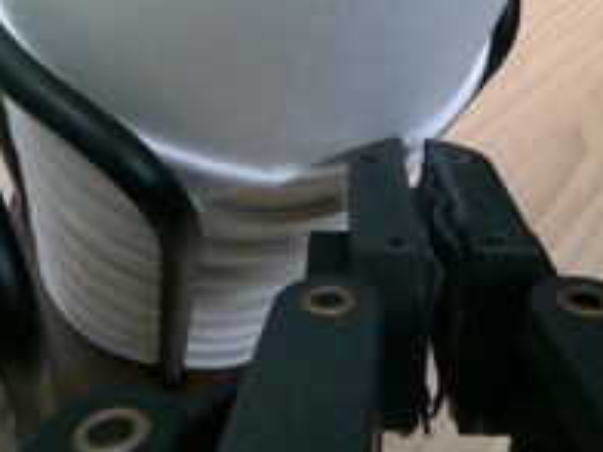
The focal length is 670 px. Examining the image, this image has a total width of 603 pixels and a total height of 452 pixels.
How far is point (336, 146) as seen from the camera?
0.090m

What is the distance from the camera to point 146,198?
83 millimetres

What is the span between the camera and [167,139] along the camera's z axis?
0.290 ft

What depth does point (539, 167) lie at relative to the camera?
27.6 cm

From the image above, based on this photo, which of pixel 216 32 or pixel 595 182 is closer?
pixel 216 32

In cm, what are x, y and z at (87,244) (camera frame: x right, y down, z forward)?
(-4.3, 0.4, 13.8)

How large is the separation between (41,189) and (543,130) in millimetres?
221

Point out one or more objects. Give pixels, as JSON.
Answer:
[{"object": "holder wire", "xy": [66, 109]}]

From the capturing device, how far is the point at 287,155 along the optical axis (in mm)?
89

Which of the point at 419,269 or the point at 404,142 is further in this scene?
the point at 404,142

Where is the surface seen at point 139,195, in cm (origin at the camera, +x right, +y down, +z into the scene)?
(-2.0, -0.4, 8.3)

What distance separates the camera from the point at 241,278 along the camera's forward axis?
134 millimetres

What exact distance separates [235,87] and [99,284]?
8.2 cm

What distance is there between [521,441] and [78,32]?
0.246 ft

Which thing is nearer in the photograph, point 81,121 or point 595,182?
point 81,121

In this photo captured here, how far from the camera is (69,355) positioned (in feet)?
0.622

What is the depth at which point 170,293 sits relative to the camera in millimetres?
105

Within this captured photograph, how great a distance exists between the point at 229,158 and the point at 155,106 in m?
0.011
